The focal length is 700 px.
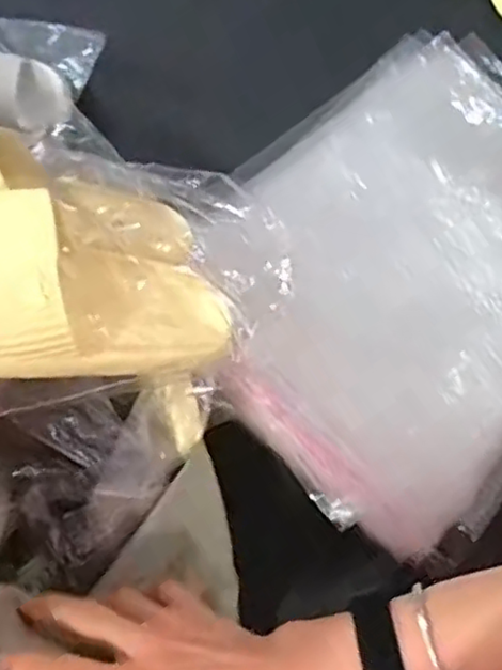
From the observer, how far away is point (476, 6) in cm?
80.0

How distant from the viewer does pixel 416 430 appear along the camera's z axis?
559 mm

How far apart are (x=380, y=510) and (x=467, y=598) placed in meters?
0.181

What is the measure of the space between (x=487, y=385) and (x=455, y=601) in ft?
0.792

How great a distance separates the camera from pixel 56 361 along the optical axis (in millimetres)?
400

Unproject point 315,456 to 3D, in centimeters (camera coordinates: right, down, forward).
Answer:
(5.1, 9.5, 55.6)

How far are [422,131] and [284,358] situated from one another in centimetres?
27.1

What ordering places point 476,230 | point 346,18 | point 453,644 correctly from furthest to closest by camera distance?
point 346,18 > point 476,230 > point 453,644

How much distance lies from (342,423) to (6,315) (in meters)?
0.287

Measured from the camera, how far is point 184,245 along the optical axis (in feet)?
1.692

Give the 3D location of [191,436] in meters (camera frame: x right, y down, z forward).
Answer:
(-0.043, 0.074, 0.518)

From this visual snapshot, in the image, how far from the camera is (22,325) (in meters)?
0.386

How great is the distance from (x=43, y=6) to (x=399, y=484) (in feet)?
2.683

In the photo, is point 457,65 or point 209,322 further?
point 457,65

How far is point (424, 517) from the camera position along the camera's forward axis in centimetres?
53.6

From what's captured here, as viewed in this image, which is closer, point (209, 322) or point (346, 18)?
point (209, 322)

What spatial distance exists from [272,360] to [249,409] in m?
0.044

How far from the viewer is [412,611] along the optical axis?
1.175ft

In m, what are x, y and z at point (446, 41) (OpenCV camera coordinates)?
(0.196, -0.293, 0.677)

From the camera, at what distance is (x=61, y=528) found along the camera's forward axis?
462mm

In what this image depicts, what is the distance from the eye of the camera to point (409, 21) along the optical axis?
0.839 meters

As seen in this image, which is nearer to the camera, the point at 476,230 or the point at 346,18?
the point at 476,230

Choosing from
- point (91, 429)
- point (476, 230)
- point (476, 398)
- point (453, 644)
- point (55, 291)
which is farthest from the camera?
point (476, 230)
